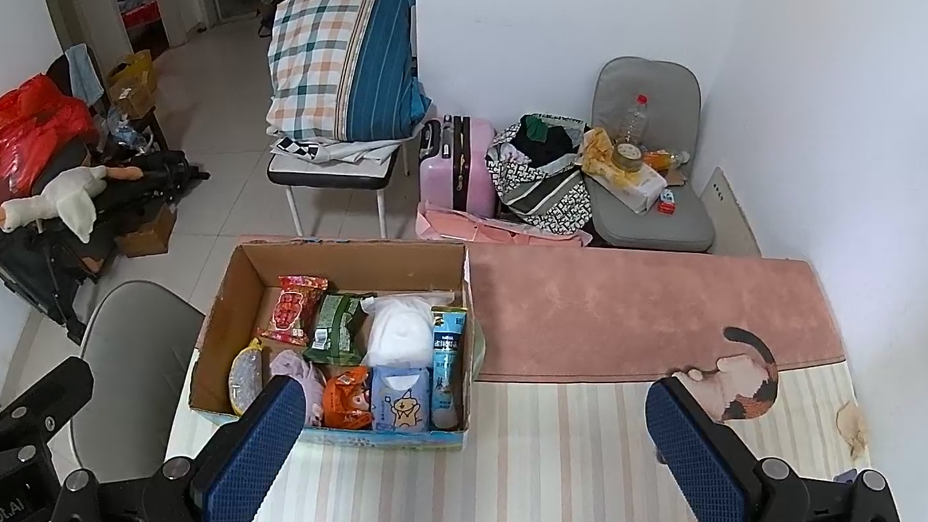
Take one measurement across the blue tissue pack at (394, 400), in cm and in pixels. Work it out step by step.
True size ~ 7.1 cm
Edge pixels: (371, 400), (429, 400)
Size in the image = 429 - 371 = 58 px
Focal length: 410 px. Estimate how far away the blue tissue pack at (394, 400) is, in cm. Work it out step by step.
Distance = focal length * true size / size in the image = 410 * 7.1 / 58 = 50.2 cm
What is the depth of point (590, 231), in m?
1.202
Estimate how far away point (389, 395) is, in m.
0.487
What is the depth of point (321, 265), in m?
0.571
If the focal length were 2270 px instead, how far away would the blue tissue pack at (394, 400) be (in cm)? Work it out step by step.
Distance = focal length * true size / size in the image = 2270 * 7.1 / 58 = 277.9 cm
